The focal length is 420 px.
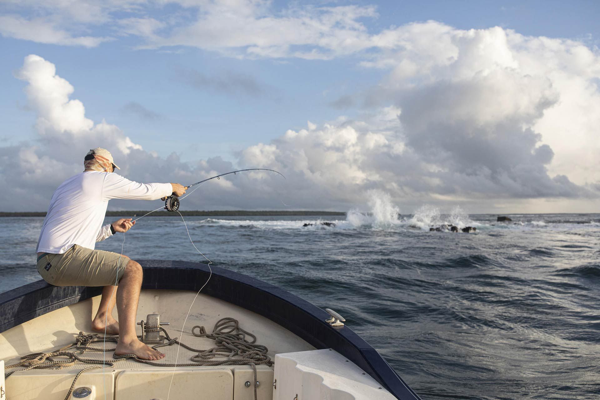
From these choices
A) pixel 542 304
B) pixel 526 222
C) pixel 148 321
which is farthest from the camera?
pixel 526 222

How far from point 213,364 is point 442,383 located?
2.82 m

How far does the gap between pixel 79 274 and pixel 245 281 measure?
1280 mm

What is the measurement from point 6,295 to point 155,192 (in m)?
1.29

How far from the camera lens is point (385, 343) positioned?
555 cm

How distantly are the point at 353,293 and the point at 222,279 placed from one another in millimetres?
5798

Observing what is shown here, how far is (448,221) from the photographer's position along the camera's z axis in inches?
1606

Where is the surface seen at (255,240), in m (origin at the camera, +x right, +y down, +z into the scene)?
(-2.40, 2.21, 22.64)

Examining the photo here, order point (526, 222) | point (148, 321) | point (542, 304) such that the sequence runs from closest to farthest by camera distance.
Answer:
point (148, 321) → point (542, 304) → point (526, 222)

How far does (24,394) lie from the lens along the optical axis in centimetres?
242

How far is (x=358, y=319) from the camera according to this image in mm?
6805

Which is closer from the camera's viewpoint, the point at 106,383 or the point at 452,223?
the point at 106,383

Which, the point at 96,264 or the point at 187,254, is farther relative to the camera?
the point at 187,254

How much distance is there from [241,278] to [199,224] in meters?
43.5

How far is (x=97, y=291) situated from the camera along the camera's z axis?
3.41m

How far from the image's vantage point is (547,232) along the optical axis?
1192 inches

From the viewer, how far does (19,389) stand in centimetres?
242

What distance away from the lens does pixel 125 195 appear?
2754 millimetres

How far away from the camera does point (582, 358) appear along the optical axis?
5148 mm

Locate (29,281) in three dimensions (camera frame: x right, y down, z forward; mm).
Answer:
(-7523, 2270, 11609)

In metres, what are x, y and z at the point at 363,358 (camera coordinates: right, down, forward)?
(0.34, 0.84, 2.21)

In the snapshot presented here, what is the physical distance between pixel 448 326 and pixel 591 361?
6.07ft

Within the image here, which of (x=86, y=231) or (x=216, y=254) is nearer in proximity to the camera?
(x=86, y=231)
